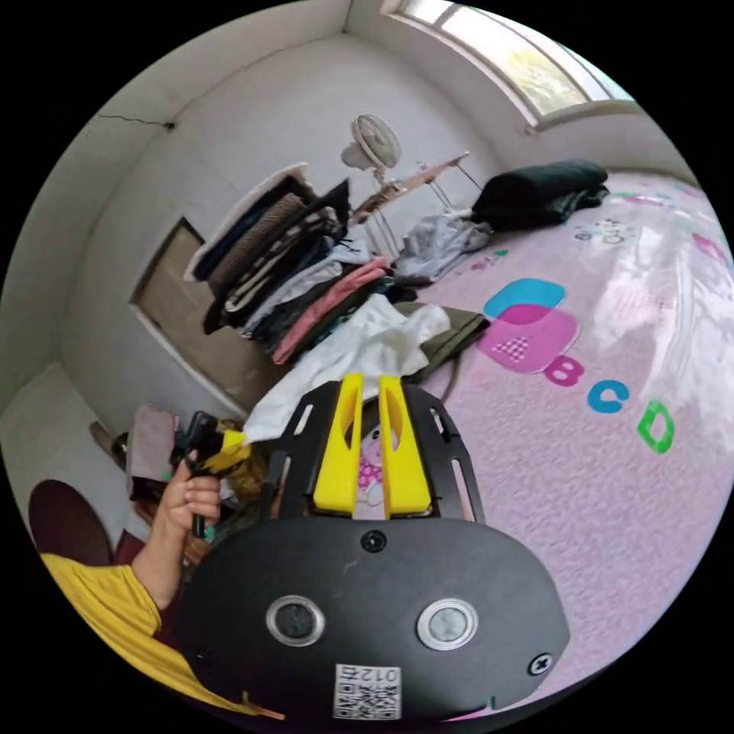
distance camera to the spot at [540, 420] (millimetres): 182
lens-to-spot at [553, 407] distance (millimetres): 182
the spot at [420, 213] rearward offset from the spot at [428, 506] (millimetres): 1236
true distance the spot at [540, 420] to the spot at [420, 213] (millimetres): 1673
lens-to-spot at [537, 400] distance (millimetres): 202
